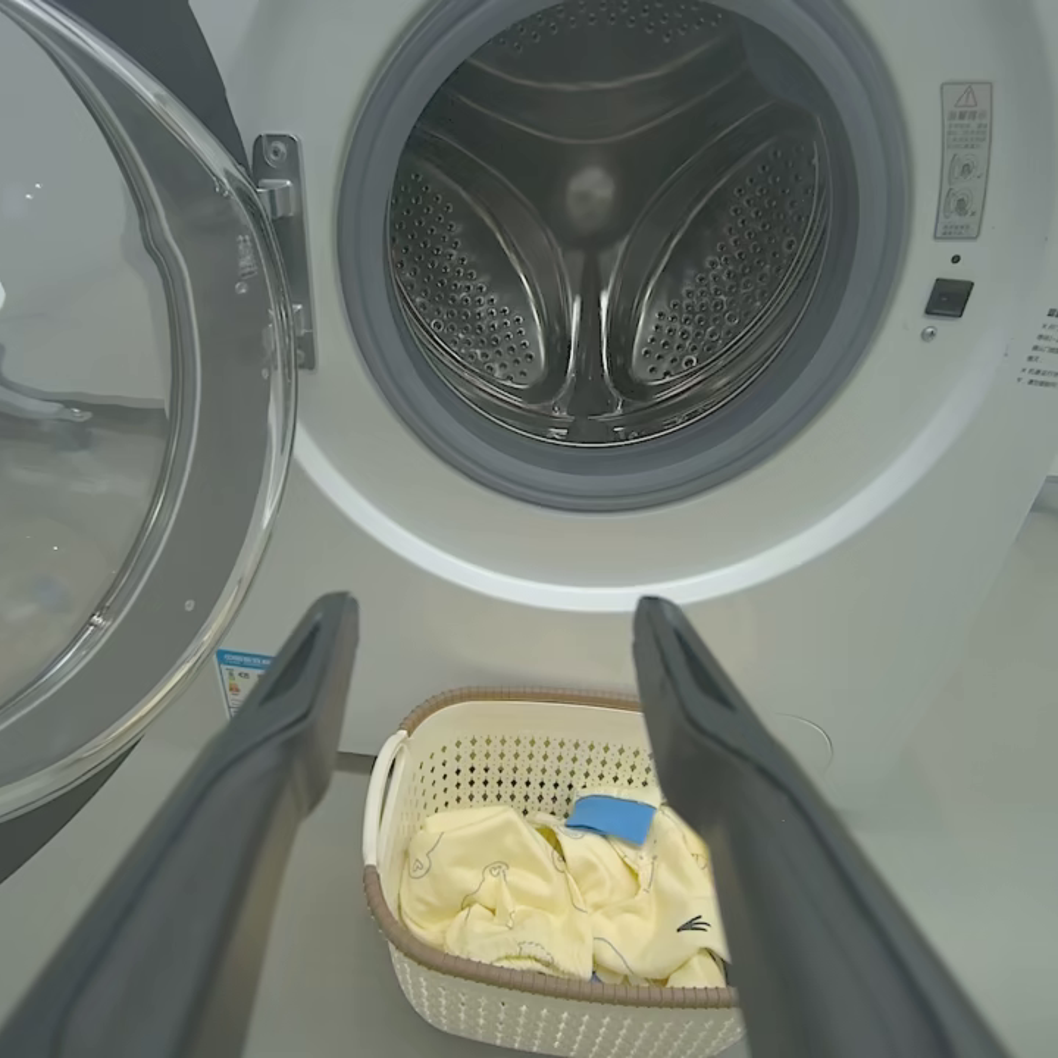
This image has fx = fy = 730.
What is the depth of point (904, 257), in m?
0.401
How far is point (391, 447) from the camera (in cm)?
50.0
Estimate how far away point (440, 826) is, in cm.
52.9
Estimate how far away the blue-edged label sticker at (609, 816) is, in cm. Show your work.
True span ≈ 6.0 cm
Edge pixels: (573, 806), (650, 827)
Span in pixels = √((650 - 573)² + (827 - 806)²) = 80 px
Distance = focal length × true span / span in pixels = 730 × 6.0 / 80 = 54.8 cm
